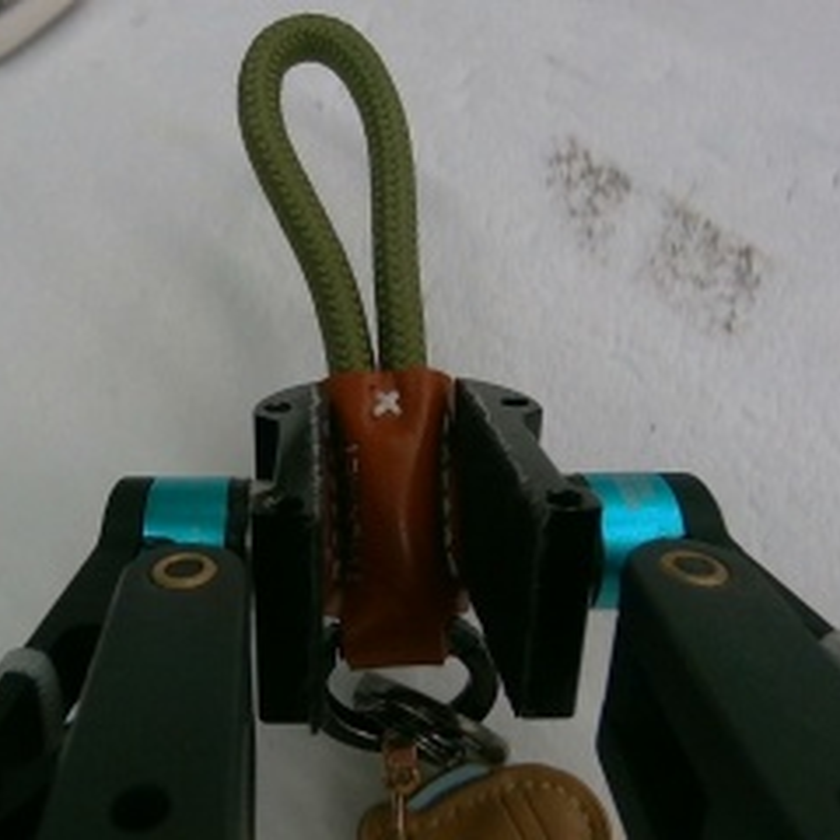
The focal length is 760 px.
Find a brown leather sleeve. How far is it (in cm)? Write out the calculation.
Pixel: (376, 509)
Edge pixels: (389, 373), (404, 663)
Span in the image = √((404 − 389)² + (663 − 373)²) = 290 px
Actual span ≈ 3.9 cm
Depth = focal length × actual span / span in the image = 760 × 3.9 / 290 = 10.2 cm
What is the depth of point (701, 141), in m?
0.162
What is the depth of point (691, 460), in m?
0.138
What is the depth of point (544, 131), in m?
0.166
